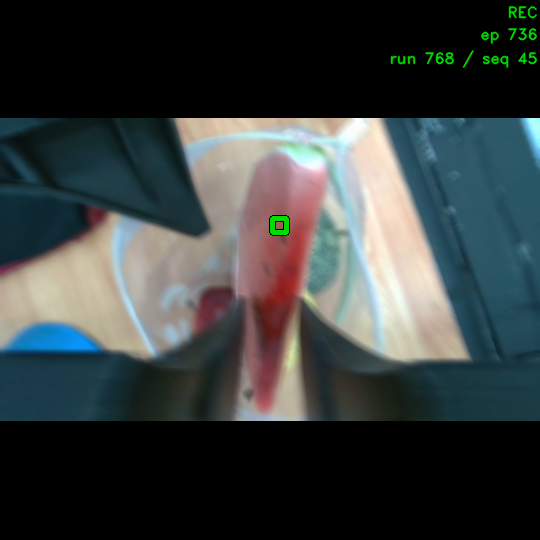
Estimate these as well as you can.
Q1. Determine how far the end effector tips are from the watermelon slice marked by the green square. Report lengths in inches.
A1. about 2.0 inches

